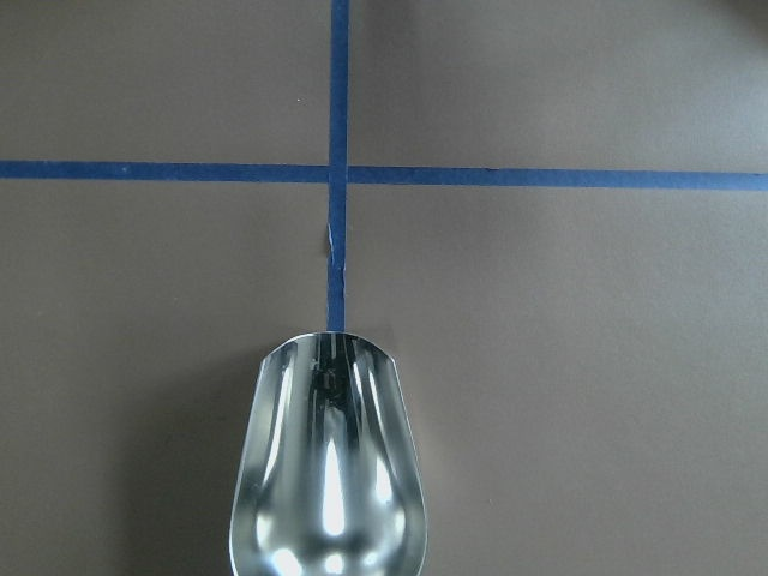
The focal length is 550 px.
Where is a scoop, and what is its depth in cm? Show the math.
Pixel: (329, 498)
Endpoints: (243, 454), (414, 454)
Span in the image = 414 - 243 = 171 px
Physical span ≈ 9.0 cm
Depth = focal length · physical span / span in the image = 550 · 9.0 / 171 = 28.9 cm
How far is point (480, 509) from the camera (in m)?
0.32
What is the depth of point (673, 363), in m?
0.32
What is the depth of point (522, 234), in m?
0.32
